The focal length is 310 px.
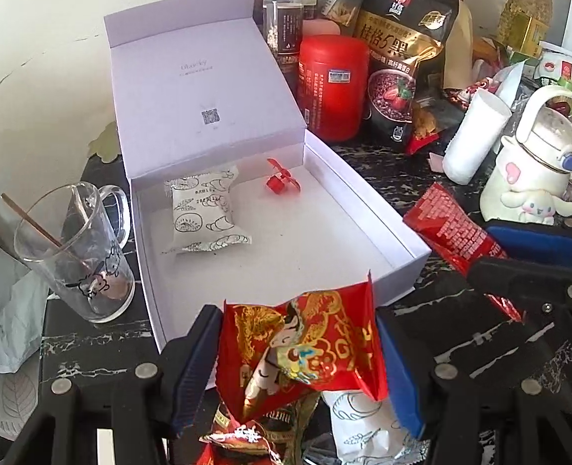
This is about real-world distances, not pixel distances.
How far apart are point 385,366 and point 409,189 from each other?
0.328 m

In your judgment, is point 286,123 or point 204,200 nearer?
point 204,200

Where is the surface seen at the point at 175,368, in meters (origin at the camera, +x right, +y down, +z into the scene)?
(-0.032, 0.039, 0.077)

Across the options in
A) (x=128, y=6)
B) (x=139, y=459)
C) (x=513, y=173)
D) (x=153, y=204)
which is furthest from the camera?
(x=128, y=6)

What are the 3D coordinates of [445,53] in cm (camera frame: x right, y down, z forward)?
(25.4, -28.9, 38.4)

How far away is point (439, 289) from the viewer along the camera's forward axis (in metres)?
0.273

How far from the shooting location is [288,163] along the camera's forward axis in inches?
15.32

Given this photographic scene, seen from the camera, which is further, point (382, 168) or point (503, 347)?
point (382, 168)

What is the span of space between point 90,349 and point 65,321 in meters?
0.050

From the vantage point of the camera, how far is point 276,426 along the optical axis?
15.6cm

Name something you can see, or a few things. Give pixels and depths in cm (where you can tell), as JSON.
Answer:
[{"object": "small red toy", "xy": [279, 180], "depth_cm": 35.2}, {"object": "plain red snack packet", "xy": [451, 230], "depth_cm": 12.0}, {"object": "white character bottle", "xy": [536, 163], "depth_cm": 23.3}, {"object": "glass mug", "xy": [74, 251]}, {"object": "white printed snack packet", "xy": [204, 213], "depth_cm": 28.4}, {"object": "open white box", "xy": [399, 236], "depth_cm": 26.7}]

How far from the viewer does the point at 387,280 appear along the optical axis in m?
0.224

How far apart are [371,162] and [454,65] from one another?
0.783 ft

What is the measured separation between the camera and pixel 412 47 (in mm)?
343

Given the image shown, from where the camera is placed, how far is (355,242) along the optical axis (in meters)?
0.311

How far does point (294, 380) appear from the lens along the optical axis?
0.350 ft

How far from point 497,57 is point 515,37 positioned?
9.0 cm

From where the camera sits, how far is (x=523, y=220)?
0.258 meters
